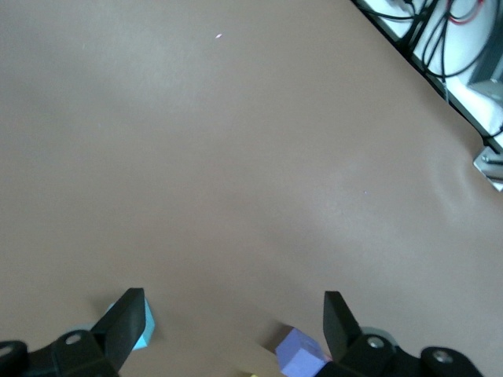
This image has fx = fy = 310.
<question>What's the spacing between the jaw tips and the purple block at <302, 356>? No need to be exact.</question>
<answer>43 cm</answer>
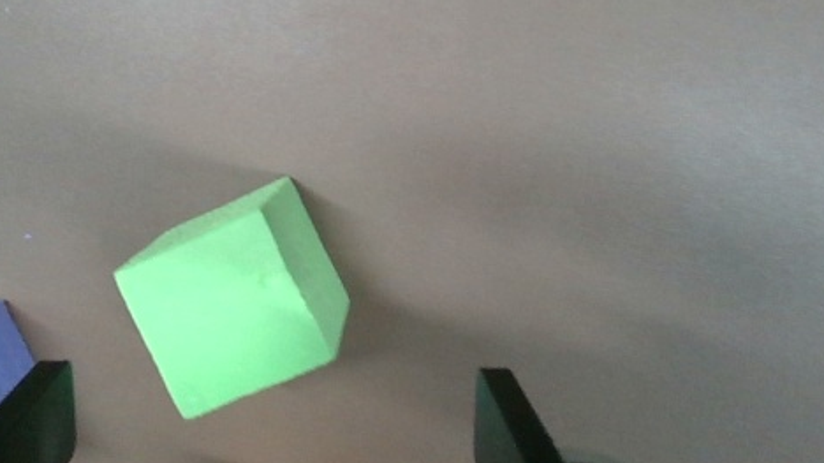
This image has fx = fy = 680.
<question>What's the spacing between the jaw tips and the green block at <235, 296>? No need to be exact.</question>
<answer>7 cm</answer>
